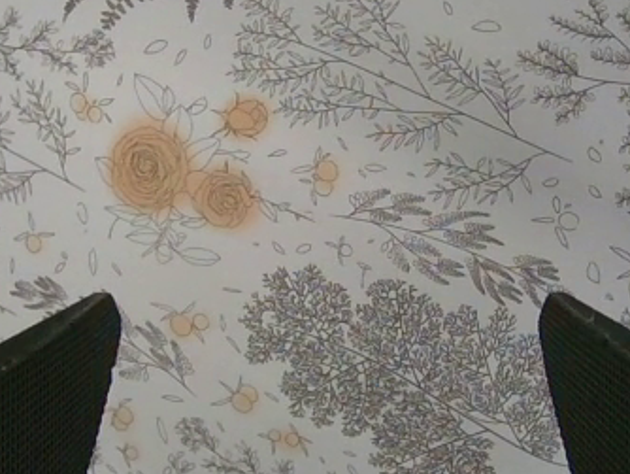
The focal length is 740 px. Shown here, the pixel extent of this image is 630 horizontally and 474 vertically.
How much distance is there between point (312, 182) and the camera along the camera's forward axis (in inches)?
13.22

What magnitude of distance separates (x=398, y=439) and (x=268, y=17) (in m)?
0.200

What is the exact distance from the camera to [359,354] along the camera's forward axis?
34.3 cm

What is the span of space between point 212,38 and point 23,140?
11.4 cm

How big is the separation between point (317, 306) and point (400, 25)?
131 mm

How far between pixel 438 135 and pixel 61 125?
0.608 feet

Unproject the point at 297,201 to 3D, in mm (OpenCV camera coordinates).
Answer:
(-8, -17, 339)

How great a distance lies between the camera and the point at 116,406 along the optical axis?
0.384 metres

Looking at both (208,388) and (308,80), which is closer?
(308,80)

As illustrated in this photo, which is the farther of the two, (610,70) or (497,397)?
(497,397)

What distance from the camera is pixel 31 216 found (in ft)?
1.245

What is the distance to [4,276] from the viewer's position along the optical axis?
39.0cm

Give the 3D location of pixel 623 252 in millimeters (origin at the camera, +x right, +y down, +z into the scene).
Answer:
(128, 6, 303)

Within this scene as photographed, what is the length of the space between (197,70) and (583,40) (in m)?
0.170

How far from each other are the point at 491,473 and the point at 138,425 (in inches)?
6.93

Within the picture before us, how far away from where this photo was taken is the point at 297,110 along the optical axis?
0.332 metres

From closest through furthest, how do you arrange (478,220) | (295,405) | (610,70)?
(610,70)
(478,220)
(295,405)

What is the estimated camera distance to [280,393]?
35.7cm

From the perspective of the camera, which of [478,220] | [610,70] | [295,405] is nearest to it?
[610,70]

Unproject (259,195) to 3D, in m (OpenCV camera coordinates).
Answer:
(-0.025, -0.019, 0.344)

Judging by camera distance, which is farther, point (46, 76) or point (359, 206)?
point (46, 76)

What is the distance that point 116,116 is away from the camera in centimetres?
35.8

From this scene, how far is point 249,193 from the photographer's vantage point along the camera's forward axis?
345mm
